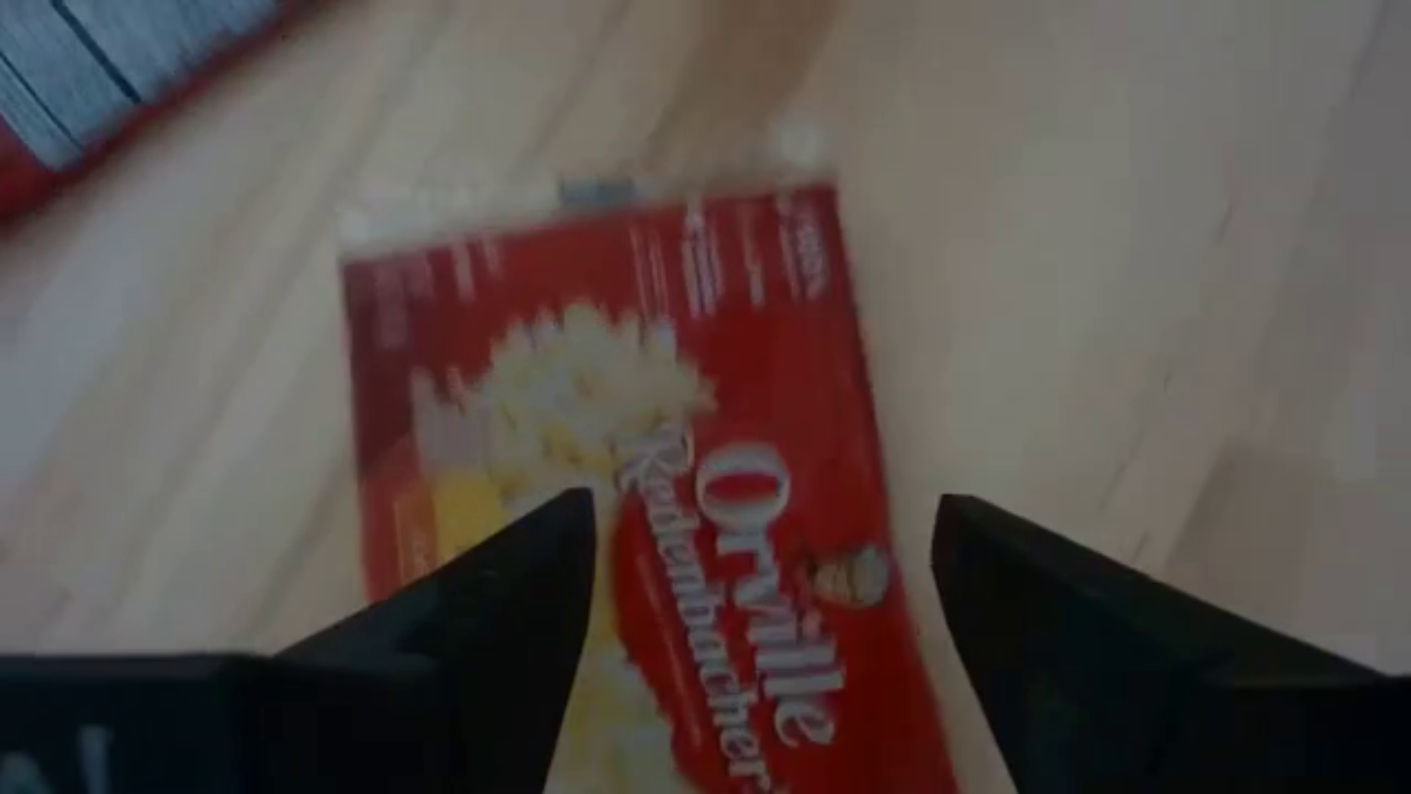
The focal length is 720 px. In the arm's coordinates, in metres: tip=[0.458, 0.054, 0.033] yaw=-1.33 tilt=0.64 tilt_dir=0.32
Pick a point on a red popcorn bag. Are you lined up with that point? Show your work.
Red popcorn bag: pixel (664, 420)
Spot straight below the gripper: (773, 544)
Gap right in the picture ≈ -0.020 m
Gap up in the picture ≈ 0.024 m
Picture right, in the arm's axes = (cos(yaw), sin(yaw)) = (cos(-1.33), sin(-1.33)) = (0.238, -0.971)
Picture up, in the arm's axes = (-sin(yaw), cos(yaw)) = (0.971, 0.238)
Move = gap right × picture right + gap up × picture up = -0.020 × (0.238, -0.971) + 0.024 × (0.971, 0.238) = (0.019, 0.025) m
Target = tip + move = (0.458, 0.054) + (0.019, 0.025) = (0.477, 0.079) m
Distance to move = √(0.019² + 0.025²) = 0.031 m
Lined up (within 0.02 m)? 0.031 ≥ 0.02, so no
